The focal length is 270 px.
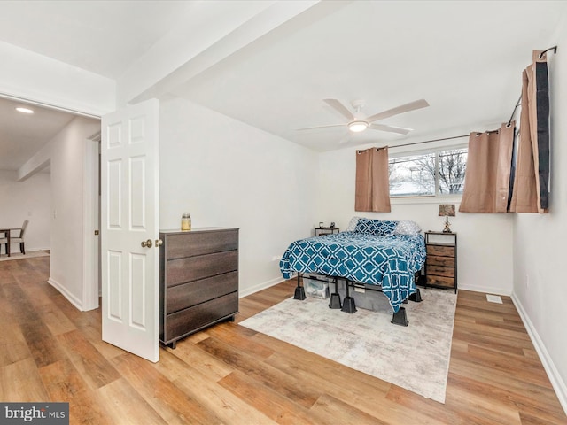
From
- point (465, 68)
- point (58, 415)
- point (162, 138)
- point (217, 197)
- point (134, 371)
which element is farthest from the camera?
point (217, 197)

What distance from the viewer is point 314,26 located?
6.18ft

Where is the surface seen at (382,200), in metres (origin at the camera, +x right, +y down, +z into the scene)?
(1.78, -0.22, 4.84)

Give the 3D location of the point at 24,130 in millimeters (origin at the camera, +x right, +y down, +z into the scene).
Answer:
(-4044, -1279, 4188)

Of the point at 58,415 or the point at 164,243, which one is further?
the point at 164,243

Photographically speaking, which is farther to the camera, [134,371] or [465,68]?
[465,68]

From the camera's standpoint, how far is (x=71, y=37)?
6.61ft

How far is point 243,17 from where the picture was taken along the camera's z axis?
59.6 inches

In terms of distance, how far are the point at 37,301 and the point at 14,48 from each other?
3110 mm

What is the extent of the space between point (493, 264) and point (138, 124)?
4.91 meters

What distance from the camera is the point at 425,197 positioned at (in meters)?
4.57

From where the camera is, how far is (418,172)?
186 inches

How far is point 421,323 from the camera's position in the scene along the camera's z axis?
2859mm

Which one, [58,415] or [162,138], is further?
[162,138]

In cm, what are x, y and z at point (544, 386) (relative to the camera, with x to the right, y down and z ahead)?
(178, 119, 183)

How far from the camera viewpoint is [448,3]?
1.67m

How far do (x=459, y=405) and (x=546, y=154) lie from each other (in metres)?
1.77

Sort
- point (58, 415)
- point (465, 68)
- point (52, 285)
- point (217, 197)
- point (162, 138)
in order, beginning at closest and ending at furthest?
point (58, 415), point (465, 68), point (162, 138), point (217, 197), point (52, 285)

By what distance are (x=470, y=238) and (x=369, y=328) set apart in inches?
102

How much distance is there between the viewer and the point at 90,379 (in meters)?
1.91

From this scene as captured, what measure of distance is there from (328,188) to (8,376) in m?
5.05

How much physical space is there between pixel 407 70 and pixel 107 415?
343 centimetres

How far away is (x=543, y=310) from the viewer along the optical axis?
2.20 metres
